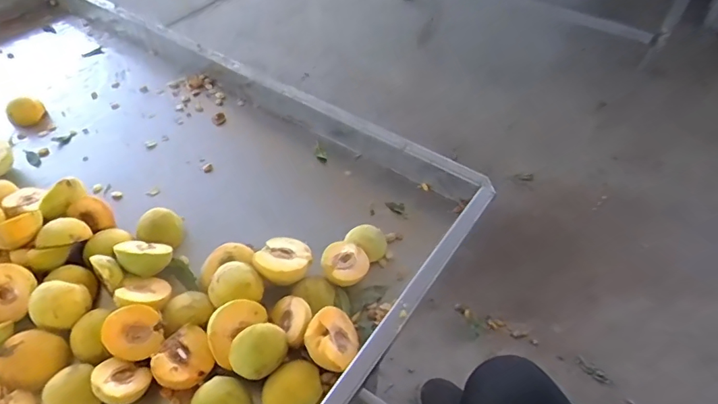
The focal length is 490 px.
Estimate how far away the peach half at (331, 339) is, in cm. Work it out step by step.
Endpoints: (332, 306), (332, 371)
Physical span: about 7.3 cm
Apparent span = 371 - 306 = 65 px
Depth = focal length * physical span / apparent span = 490 * 7.3 / 65 = 55.0 cm
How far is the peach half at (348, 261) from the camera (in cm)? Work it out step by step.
Endpoints: (320, 263), (370, 263)
Physical span: about 6.3 cm
Apparent span = 370 - 320 = 50 px
Depth = focal length * physical span / apparent span = 490 * 6.3 / 50 = 61.7 cm
